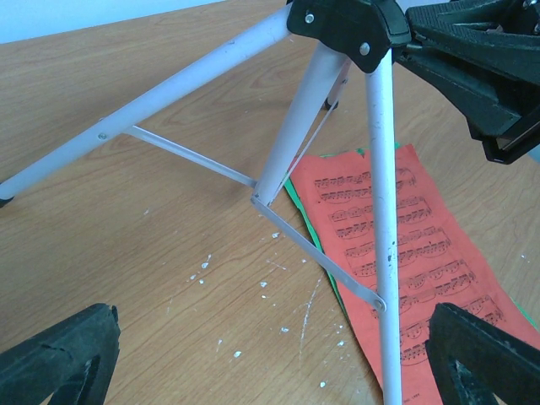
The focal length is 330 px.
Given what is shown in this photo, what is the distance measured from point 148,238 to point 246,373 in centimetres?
15.1

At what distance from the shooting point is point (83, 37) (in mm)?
429

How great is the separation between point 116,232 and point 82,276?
0.157 ft

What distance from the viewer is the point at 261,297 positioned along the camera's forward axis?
0.31 m

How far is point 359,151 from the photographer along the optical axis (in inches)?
17.82

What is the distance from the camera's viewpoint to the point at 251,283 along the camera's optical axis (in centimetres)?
31.9

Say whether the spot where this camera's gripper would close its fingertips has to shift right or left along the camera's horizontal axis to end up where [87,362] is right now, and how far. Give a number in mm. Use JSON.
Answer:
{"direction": "left", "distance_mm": 46}

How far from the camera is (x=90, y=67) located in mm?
406

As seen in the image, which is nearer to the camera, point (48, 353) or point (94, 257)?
point (48, 353)

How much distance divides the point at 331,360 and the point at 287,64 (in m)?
0.42

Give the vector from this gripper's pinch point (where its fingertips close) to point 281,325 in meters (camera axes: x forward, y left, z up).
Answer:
(0.211, -0.012, -0.078)

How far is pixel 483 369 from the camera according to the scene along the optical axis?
0.229 feet

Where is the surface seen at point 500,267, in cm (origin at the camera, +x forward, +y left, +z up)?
(41.3, -29.6, -8.2)

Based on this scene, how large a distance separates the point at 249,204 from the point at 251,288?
9.3 centimetres

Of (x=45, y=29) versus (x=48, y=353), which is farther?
(x=45, y=29)

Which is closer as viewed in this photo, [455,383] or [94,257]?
[455,383]

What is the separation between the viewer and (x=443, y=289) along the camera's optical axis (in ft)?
1.22

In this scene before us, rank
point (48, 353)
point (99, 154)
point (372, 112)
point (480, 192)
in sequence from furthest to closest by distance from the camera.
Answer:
point (480, 192)
point (99, 154)
point (372, 112)
point (48, 353)

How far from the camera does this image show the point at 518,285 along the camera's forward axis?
40.7 centimetres

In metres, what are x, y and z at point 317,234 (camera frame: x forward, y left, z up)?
(0.364, -0.055, -0.035)

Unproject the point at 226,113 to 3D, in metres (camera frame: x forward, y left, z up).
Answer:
(0.426, 0.053, 0.116)

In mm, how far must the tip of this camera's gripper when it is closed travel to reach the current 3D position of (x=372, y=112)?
124

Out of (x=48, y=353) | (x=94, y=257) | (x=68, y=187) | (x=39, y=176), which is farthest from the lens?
(x=68, y=187)

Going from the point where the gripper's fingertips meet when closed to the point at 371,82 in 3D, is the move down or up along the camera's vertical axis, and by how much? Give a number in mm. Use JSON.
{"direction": "up", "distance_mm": 96}

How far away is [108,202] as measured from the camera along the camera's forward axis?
322mm

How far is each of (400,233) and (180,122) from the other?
11.67 inches

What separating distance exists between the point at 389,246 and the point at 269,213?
0.404 feet
